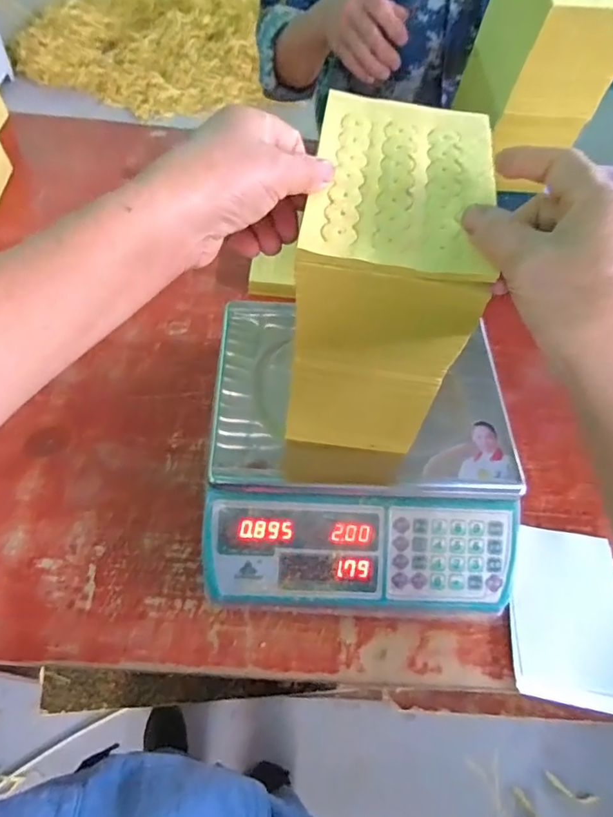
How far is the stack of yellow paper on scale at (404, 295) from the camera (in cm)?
40.9
